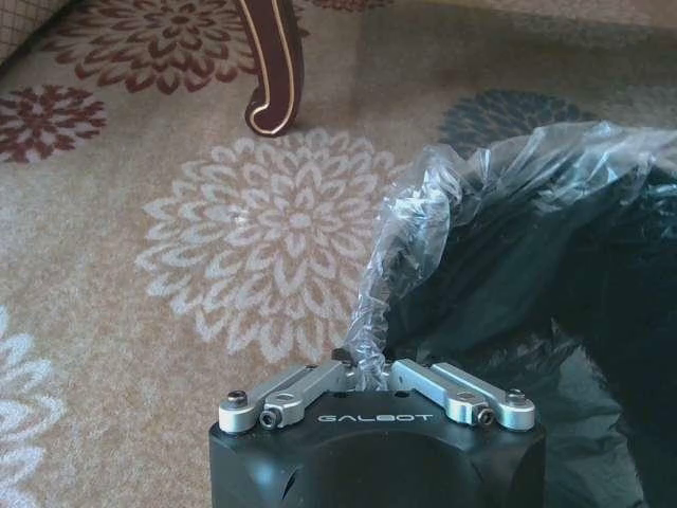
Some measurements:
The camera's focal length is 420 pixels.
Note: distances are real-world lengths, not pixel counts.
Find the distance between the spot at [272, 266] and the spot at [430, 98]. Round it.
Straight line: 52cm.
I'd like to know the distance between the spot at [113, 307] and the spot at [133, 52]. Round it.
approx 64cm
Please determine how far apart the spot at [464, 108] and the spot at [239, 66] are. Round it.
approx 48cm
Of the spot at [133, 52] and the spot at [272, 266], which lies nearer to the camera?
That's the spot at [272, 266].
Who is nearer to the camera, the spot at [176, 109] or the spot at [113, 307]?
Closer: the spot at [113, 307]
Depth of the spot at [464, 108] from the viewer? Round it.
84cm, roughly.
